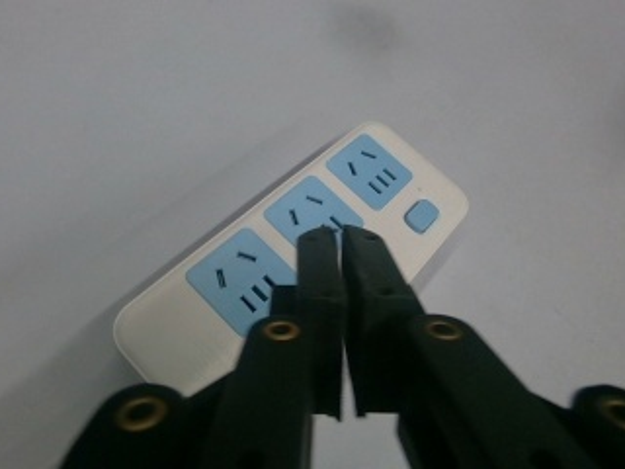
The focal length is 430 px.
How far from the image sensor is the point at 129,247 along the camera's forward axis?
0.189 meters

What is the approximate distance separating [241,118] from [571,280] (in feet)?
0.694

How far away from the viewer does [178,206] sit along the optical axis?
8.05 inches

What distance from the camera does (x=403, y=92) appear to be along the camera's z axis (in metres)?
0.284

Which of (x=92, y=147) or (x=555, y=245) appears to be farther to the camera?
(x=555, y=245)

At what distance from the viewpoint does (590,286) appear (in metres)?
0.252

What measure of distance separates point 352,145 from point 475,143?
0.111 m

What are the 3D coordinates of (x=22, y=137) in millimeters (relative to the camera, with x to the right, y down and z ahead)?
(-140, -47, 198)

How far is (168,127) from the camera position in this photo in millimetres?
223

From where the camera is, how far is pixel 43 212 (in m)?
0.185

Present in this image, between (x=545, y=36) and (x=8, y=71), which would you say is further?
(x=545, y=36)

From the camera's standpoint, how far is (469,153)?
27.5cm

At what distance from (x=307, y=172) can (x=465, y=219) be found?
0.107m

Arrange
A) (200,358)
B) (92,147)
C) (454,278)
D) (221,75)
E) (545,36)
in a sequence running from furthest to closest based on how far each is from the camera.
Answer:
(545,36) → (221,75) → (454,278) → (92,147) → (200,358)

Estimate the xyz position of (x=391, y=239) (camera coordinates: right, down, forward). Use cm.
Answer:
(3.5, 0.2, 19.3)

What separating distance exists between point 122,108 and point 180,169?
0.048 metres

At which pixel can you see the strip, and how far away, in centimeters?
(428, 184), 21.4 centimeters

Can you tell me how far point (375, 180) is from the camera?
20.6cm
